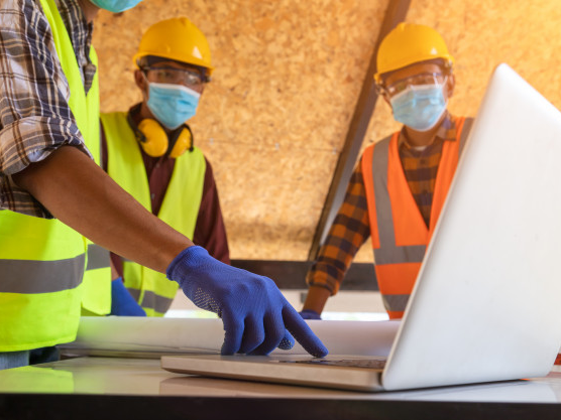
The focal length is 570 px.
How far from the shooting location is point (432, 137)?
9.31ft

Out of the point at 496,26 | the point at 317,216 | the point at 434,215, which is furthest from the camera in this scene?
the point at 317,216

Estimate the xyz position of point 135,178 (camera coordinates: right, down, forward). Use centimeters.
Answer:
(-69, -15, 273)

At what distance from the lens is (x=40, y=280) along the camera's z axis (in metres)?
1.17

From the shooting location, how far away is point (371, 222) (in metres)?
2.79

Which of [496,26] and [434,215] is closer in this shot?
[434,215]

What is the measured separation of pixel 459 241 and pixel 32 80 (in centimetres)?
81

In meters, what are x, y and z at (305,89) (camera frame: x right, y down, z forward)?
(0.17, -0.84, 3.95)

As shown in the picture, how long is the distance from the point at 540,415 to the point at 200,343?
30.4 inches

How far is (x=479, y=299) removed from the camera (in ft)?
1.80

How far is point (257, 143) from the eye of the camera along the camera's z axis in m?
4.19

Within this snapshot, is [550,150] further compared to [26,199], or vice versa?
[26,199]

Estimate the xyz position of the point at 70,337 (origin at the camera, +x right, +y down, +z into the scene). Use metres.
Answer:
(-0.45, 0.27, 1.22)

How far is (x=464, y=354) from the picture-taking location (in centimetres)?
57

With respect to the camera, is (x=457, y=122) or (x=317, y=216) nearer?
(x=457, y=122)

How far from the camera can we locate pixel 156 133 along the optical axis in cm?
276

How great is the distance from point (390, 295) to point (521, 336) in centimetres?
208

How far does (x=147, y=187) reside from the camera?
9.03 ft

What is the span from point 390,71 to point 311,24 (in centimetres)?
94

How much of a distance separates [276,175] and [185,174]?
1.59 meters

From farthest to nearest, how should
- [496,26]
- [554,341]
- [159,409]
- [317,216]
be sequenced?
1. [317,216]
2. [496,26]
3. [554,341]
4. [159,409]

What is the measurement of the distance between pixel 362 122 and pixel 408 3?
855 millimetres

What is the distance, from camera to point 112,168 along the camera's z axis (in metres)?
2.60
